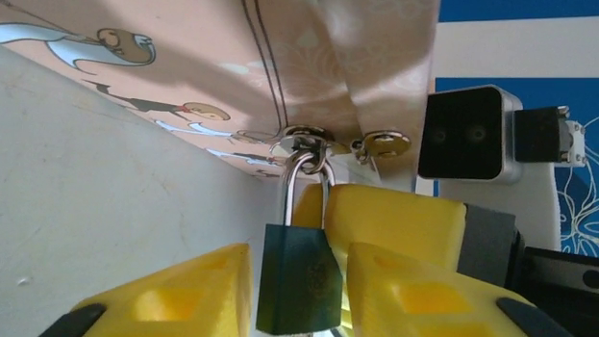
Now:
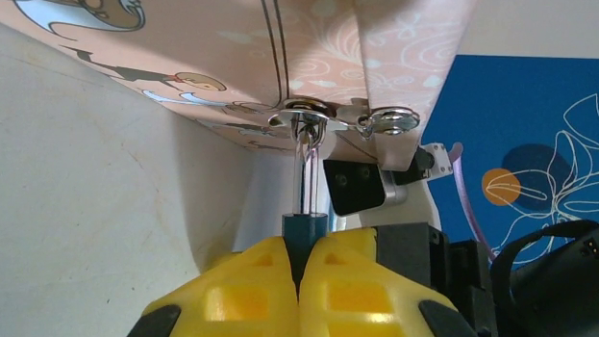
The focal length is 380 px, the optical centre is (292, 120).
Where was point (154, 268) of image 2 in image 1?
hidden
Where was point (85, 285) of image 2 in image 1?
hidden
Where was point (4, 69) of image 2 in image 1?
[63, 115]
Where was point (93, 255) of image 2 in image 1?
[128, 272]
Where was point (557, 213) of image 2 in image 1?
[577, 235]
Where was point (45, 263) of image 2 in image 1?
[91, 277]
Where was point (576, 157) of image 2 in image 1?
[594, 177]
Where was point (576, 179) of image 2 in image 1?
[595, 199]
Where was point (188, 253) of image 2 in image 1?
hidden
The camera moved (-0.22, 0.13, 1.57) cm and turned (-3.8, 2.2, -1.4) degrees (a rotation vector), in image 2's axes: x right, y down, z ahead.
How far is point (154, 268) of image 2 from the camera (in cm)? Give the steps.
Same point in image 1: hidden, so can't triangulate
Estimated depth: about 13.2 cm
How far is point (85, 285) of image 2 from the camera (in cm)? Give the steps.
Same point in image 1: hidden, so can't triangulate
Estimated depth: about 10.1 cm
